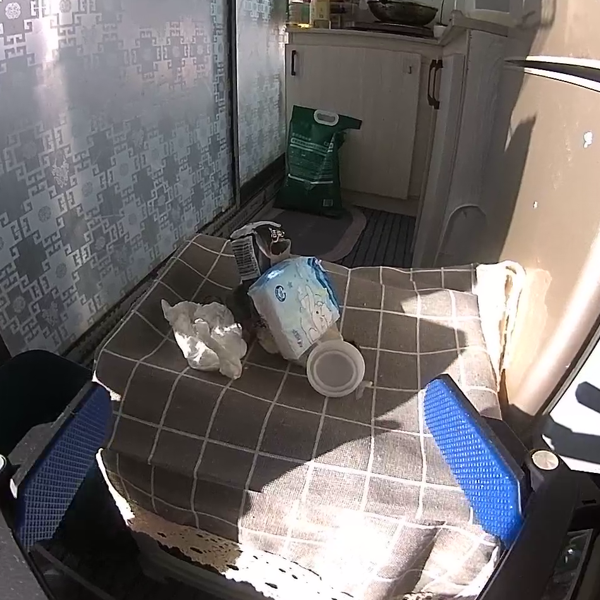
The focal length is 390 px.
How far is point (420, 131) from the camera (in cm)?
132.9
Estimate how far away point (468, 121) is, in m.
0.516
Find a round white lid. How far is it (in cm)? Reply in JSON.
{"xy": [336, 368], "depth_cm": 25.7}
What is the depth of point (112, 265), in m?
0.792
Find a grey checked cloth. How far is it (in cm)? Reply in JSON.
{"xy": [346, 488], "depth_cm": 18.4}
